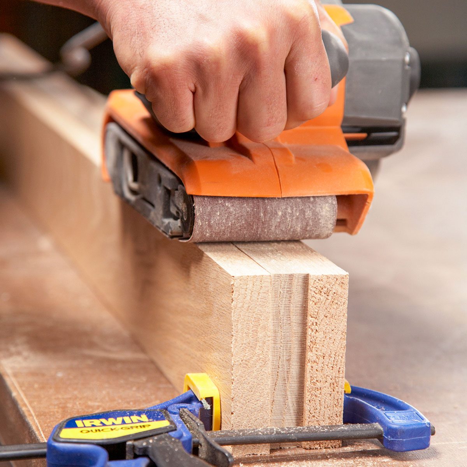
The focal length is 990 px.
Question: Judging by the image, how wide do you think the belt sander at pixel (280, 165) is? Answer in centimeters.
Answer: 18.4 cm

Question: distance camera the belt sander at pixel (280, 165)
Answer in centimeters.
Answer: 56.1 cm

Question: I'd like the real length of the yellow label at pixel (109, 429), please. Answer in centimeters.
Answer: 5.4 cm

Question: Distance from camera: which is greater, the gray motor housing at pixel (377, 80) or the yellow label at pixel (109, 429)?
Answer: the gray motor housing

